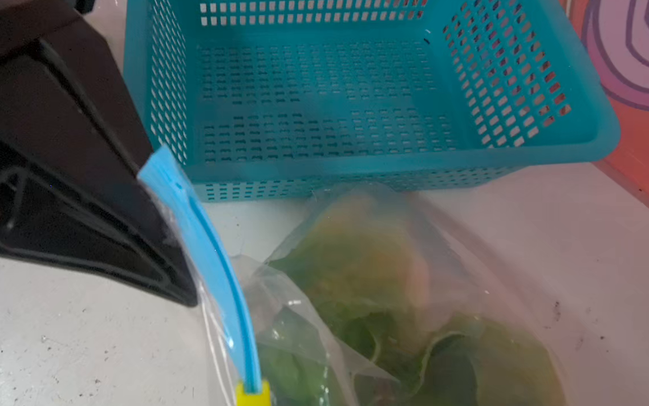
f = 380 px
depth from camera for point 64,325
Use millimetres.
Around 273 millimetres
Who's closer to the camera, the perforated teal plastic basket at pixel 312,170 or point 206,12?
The perforated teal plastic basket at pixel 312,170
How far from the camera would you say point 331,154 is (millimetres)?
Around 395 millimetres
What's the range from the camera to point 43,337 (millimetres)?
Around 266 millimetres
